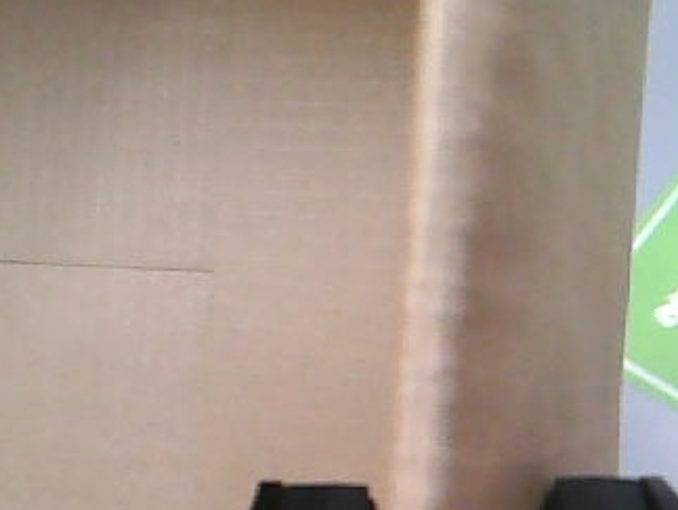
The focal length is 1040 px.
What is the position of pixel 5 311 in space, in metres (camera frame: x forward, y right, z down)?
(0.389, -0.118, 0.020)

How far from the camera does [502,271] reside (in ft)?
0.32

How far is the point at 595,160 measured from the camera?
0.14 metres

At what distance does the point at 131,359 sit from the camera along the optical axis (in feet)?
1.19

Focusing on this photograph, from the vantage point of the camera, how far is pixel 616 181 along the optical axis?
17.2 centimetres

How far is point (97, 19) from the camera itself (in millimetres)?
386

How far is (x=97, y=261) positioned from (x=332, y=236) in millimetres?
89

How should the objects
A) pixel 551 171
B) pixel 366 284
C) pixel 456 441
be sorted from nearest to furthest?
pixel 456 441 < pixel 551 171 < pixel 366 284

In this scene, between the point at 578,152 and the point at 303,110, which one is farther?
the point at 303,110

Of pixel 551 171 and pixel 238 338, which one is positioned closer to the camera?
pixel 551 171

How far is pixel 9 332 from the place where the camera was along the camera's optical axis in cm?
38.6

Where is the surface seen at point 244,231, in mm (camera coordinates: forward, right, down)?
(355, -31, -8)

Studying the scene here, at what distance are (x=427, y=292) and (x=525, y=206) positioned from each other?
20mm

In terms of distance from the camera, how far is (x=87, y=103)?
0.39 metres

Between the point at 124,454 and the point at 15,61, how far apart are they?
15.1cm

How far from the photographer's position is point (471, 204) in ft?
0.30

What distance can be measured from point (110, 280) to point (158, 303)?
0.02m

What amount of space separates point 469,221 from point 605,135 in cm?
6.9

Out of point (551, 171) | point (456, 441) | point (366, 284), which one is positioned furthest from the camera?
point (366, 284)

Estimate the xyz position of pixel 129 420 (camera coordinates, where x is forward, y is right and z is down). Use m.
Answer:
(0.361, -0.070, 0.056)

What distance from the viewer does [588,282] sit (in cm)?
14.5

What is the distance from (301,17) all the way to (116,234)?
99 mm

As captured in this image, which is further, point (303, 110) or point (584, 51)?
point (303, 110)
